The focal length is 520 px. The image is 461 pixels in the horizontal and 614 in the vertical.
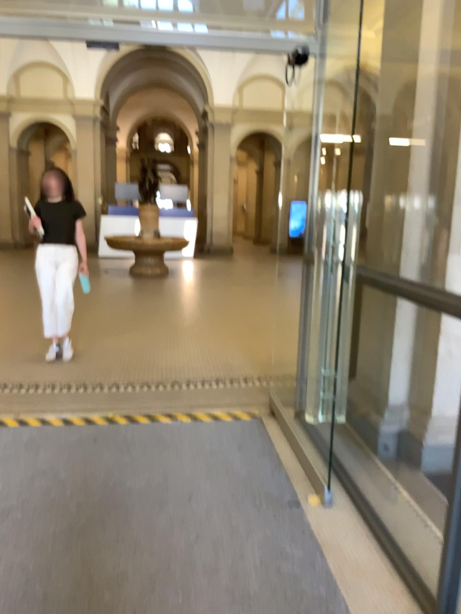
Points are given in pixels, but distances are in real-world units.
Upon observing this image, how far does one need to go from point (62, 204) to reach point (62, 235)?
280 millimetres

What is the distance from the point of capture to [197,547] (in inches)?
88.0

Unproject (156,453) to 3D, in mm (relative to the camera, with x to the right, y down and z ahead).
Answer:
(-451, 886, 3090)

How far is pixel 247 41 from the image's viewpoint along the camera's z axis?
3.21 m

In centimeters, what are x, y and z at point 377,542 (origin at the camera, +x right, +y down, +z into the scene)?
(65, 106, 230)

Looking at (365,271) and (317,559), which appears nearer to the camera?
(317,559)

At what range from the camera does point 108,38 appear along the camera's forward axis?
3.12 meters

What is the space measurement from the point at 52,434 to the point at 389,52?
3.11m

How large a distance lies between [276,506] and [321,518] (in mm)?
229

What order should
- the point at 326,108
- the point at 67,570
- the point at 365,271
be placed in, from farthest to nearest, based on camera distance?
the point at 326,108 → the point at 365,271 → the point at 67,570

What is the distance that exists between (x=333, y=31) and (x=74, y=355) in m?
3.48

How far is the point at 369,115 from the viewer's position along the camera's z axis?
122 inches

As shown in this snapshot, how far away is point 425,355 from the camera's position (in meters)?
3.04

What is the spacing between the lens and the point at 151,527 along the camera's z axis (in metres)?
2.36

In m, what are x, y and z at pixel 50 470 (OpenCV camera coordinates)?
(-1.01, 0.92, 2.88)

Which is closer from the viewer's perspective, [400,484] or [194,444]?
[400,484]

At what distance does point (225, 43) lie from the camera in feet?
10.5

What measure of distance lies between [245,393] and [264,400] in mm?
212

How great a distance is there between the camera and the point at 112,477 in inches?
110

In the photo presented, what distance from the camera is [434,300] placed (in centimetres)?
186

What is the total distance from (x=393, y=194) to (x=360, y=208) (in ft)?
0.79

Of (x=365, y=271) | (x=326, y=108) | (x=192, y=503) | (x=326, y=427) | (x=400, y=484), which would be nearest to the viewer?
(x=365, y=271)

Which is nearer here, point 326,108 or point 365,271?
point 365,271
